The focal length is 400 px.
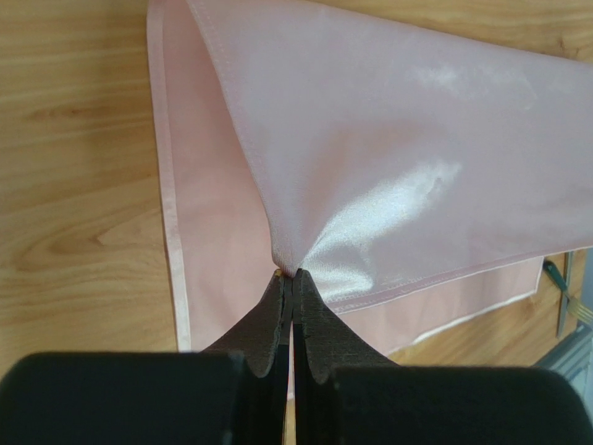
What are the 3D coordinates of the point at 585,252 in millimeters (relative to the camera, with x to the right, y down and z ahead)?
(439, 46, 606)

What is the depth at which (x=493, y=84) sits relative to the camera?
13.00 inches

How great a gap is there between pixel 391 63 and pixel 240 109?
0.122m

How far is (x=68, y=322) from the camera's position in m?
0.220

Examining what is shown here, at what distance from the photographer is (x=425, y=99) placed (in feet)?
0.956

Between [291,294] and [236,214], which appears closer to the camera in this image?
[291,294]

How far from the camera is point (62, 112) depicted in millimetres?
197

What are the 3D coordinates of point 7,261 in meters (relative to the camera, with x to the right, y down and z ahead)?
(-0.145, 0.020, 0.198)

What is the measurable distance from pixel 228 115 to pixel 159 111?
41 millimetres

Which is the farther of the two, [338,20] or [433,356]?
[433,356]

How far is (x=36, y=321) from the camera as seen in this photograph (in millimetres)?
211

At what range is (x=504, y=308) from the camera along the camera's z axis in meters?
0.500

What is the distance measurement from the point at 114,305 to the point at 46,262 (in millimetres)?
45

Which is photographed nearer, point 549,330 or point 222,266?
point 222,266

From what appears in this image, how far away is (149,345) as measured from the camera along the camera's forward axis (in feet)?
0.820

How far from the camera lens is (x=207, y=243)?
0.842 feet

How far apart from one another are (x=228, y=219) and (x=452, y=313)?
289mm
